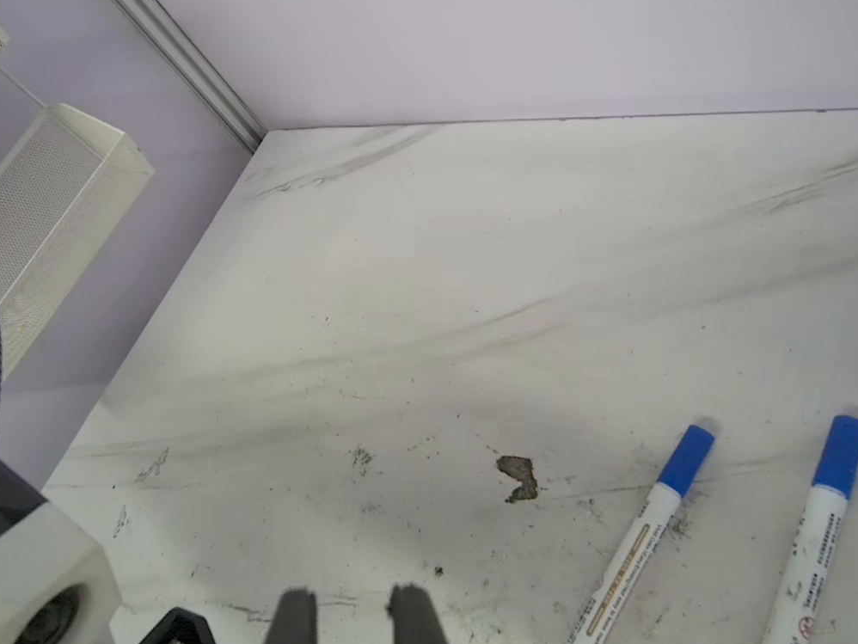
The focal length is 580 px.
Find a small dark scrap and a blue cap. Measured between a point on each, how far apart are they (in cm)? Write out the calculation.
Small dark scrap: pixel (511, 464), depth: about 36.3 cm
Blue cap: pixel (837, 464), depth: about 26.2 cm
Gap across the image: about 12.4 cm
Depth gap = 36.3 - 26.2 = 10.1 cm
Total distance = sqrt(gap across the image^2 + depth gap^2) = sqrt(12.4^2 + 10.1^2) = 16.0 cm
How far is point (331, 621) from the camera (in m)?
0.379
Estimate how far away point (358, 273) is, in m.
0.540
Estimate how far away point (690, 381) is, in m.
0.327
